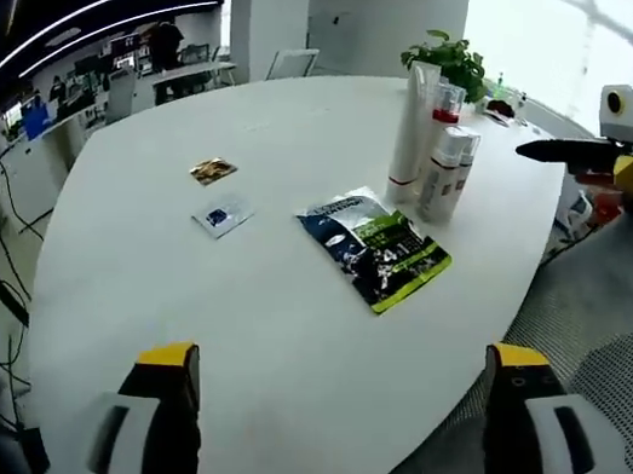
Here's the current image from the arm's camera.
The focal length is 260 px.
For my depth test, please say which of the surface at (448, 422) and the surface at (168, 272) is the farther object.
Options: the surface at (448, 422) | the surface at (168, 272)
the surface at (168, 272)
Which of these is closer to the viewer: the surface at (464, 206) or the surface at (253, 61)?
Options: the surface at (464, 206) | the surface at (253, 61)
the surface at (464, 206)
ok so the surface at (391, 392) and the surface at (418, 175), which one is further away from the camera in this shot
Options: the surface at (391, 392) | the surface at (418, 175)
the surface at (418, 175)
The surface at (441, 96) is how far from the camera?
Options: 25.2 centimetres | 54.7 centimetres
25.2 centimetres
